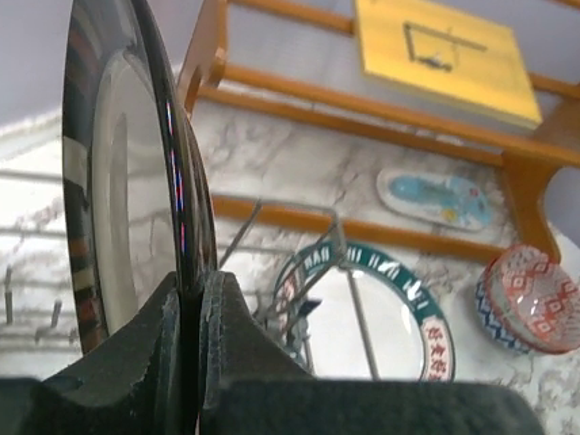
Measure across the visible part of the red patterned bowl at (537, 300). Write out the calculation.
Actual size: about 11.8 cm
Edges: (498, 258), (577, 347)
Size in the image = sqrt((577 - 498)^2 + (347 - 258)^2) = 119 px
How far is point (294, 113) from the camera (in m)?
0.68
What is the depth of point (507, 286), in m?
0.59
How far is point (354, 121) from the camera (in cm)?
70.9
